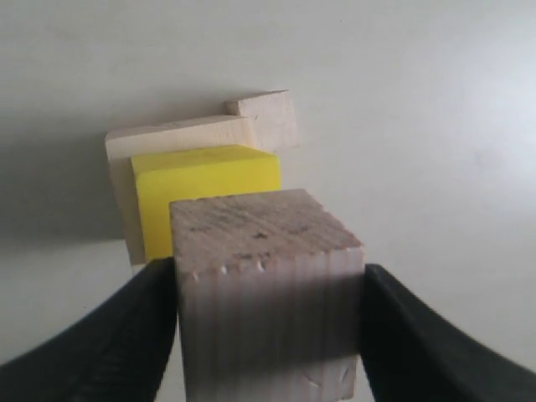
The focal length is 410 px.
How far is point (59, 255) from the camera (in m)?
0.285
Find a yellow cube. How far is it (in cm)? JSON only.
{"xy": [233, 169], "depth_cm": 17.2}
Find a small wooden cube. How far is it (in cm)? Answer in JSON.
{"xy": [270, 268], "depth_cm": 10.6}
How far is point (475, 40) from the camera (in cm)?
36.8
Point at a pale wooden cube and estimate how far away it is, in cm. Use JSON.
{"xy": [269, 109], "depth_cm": 27.6}
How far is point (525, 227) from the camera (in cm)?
43.0
